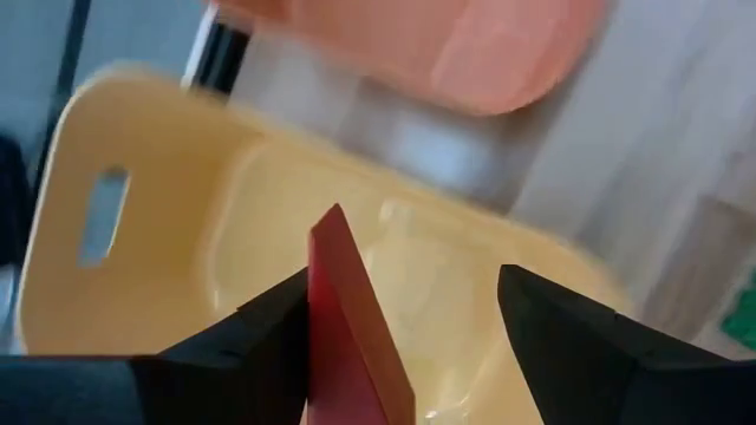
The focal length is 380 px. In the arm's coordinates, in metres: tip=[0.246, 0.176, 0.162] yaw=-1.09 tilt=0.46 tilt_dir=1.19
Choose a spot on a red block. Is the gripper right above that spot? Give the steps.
Red block: pixel (354, 313)
Spot straight below the gripper: (469, 243)
Error right in the image ≈ -0.008 m
Error up in the image ≈ -0.002 m
Image right, in the arm's axes = (cos(yaw), sin(yaw)) = (cos(-1.09), sin(-1.09)) = (0.462, -0.887)
Image up, in the arm's axes = (-sin(yaw), cos(yaw)) = (0.887, 0.462)
Move = error right × image right + error up × image up = -0.008 × (0.462, -0.887) + (-0.002) × (0.887, 0.462) = (-0.005, 0.006) m
New position = tip + move = (0.246, 0.176) + (-0.005, 0.006) = (0.241, 0.182) m
Distance to move = √((-0.005)² + 0.006²) = 0.008 m
Lined up (within 0.02 m)? 0.008 < 0.02, so yes
